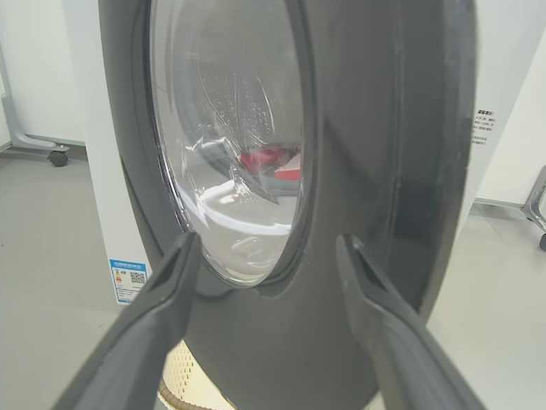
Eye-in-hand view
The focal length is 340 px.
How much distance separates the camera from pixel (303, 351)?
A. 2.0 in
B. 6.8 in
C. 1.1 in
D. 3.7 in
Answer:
B.
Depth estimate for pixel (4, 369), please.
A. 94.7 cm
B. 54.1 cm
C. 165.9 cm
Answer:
B.
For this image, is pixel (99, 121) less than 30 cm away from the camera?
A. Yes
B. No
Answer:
B.
